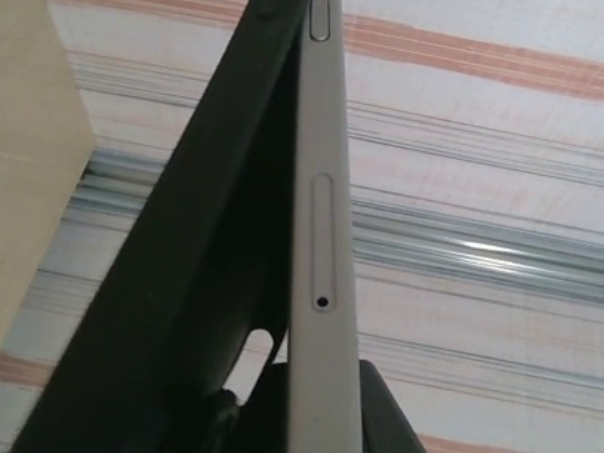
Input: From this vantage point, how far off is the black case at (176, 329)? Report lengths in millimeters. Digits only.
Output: 68
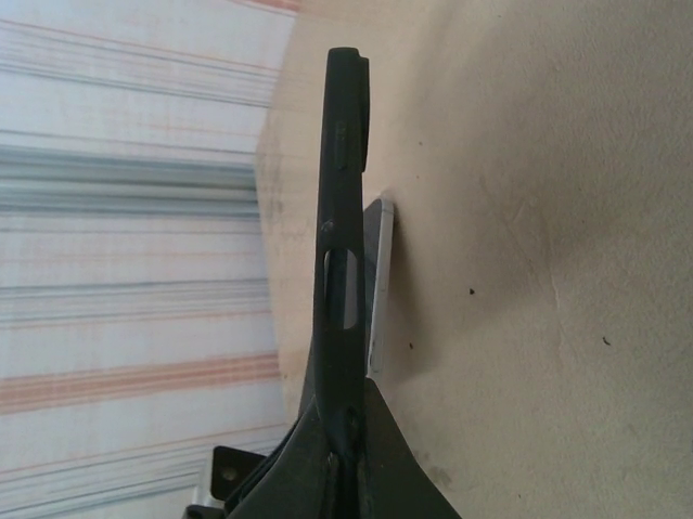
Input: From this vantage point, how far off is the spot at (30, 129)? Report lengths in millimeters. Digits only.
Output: 472
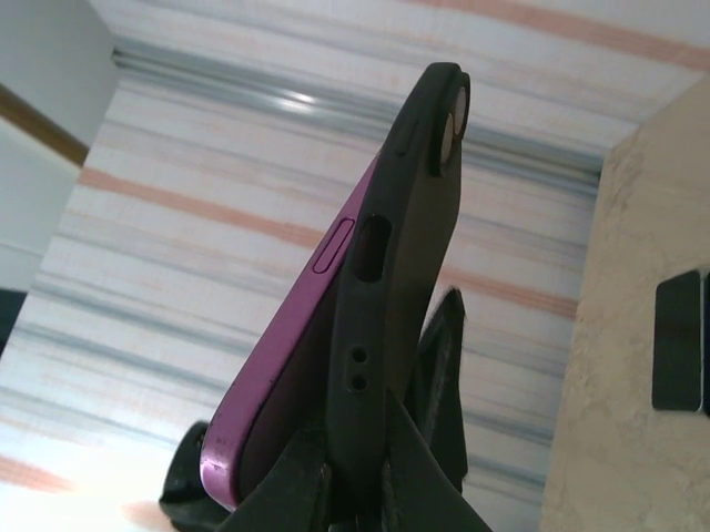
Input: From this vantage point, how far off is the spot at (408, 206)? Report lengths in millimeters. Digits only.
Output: 100
